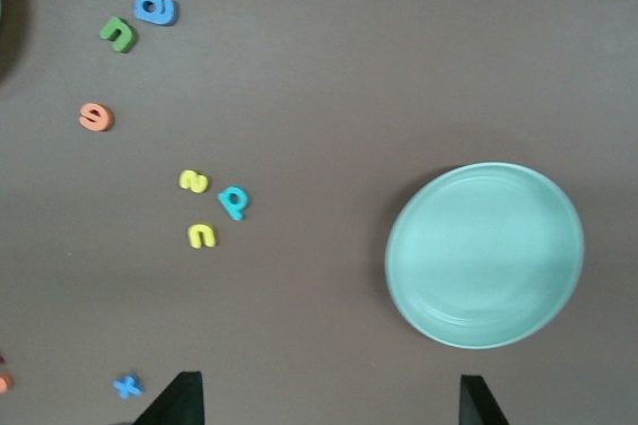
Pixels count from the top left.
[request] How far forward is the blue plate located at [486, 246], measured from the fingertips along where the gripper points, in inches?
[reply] 11.5 inches
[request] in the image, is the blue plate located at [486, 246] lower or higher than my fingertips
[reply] Higher
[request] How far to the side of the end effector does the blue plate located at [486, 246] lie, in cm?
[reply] Right: 14.1 centimeters
